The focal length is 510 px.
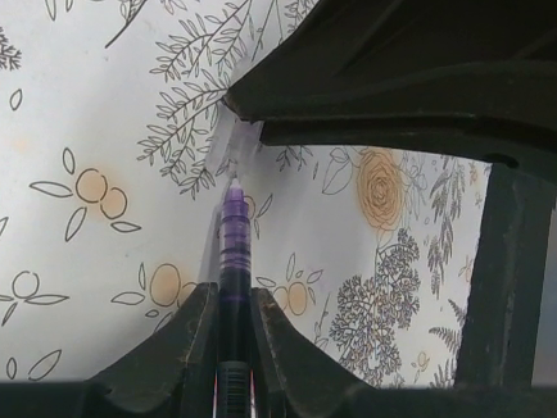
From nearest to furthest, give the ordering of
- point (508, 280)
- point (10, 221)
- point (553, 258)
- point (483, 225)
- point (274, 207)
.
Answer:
point (10, 221)
point (274, 207)
point (483, 225)
point (508, 280)
point (553, 258)

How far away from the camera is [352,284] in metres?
0.219

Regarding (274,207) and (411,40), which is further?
(274,207)

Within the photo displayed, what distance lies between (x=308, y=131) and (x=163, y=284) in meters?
0.065

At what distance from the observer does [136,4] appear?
0.494 feet

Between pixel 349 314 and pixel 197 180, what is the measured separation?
95 mm

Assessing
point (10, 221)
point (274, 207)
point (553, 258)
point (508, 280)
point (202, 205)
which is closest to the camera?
point (10, 221)

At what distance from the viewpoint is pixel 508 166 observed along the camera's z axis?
0.471 feet

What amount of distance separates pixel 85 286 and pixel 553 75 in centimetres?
11.8

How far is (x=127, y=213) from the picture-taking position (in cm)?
14.1

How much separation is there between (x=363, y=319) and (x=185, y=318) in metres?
0.130

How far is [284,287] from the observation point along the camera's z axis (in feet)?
0.614

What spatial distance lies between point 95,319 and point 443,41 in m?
0.117

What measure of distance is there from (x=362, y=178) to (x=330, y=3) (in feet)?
0.307

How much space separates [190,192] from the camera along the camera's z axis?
0.522 ft

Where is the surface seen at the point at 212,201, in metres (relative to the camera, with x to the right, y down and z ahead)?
(-0.022, -0.002, 0.165)

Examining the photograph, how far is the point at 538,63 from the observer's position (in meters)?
0.108

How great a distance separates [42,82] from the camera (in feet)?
0.416

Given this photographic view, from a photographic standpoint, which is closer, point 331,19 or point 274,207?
point 331,19

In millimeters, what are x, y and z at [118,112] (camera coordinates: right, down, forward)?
(-46, -28, 142)

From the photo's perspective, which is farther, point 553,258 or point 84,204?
point 553,258

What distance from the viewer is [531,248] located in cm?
39.7

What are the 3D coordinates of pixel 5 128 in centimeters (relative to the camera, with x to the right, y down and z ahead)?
(-6.7, -2.0, 11.9)
